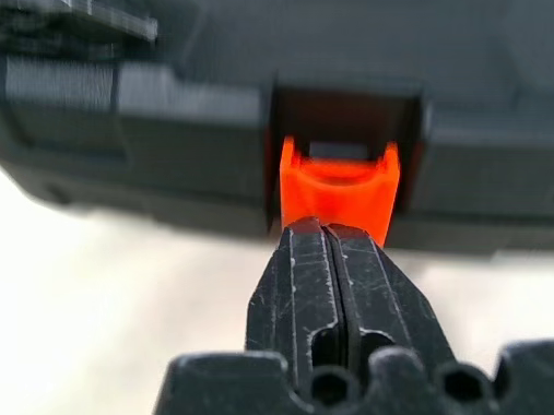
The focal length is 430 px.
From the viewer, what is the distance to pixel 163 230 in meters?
0.15

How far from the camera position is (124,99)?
10.3 centimetres

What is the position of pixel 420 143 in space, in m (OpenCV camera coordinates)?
(0.032, -0.014, 0.097)

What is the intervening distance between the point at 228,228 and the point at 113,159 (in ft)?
0.13

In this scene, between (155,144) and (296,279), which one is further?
(155,144)

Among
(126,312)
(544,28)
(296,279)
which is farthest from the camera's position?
(126,312)

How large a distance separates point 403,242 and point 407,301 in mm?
60

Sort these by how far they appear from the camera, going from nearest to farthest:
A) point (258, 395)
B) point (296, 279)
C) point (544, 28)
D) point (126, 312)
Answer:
point (258, 395)
point (296, 279)
point (544, 28)
point (126, 312)

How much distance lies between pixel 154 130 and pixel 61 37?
0.03 metres

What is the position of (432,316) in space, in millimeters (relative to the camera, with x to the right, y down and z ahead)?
(25, 17, 68)

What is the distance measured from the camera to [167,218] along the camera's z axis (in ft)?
0.47

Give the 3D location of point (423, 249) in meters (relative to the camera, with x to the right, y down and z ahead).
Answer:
(0.045, 0.013, 0.132)

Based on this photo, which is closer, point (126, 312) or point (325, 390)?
point (325, 390)

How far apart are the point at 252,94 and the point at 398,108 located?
0.03 meters

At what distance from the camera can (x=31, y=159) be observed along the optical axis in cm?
12.6

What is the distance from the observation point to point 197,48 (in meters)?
0.11

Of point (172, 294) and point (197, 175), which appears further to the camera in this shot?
point (172, 294)

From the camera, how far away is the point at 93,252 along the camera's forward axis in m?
0.15

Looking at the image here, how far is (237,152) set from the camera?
0.11 m

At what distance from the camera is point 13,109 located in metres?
0.11

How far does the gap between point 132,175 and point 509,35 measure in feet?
0.34

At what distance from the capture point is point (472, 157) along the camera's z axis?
0.10 m

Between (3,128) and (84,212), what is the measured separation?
49 mm
